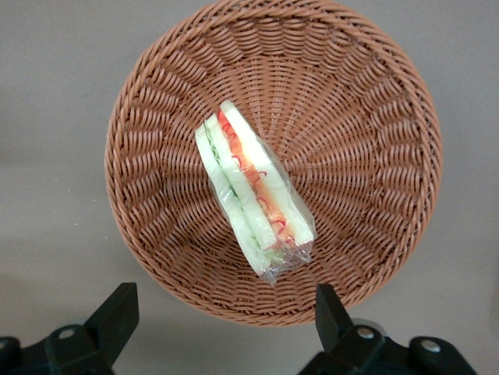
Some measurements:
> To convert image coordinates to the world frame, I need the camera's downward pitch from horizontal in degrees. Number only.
78
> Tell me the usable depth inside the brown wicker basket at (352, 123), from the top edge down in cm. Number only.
5.1
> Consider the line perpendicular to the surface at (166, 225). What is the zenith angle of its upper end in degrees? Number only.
63
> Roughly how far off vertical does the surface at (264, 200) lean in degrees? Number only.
51
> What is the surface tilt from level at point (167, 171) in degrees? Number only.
13
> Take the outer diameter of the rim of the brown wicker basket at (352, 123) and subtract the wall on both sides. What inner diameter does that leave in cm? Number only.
27.6
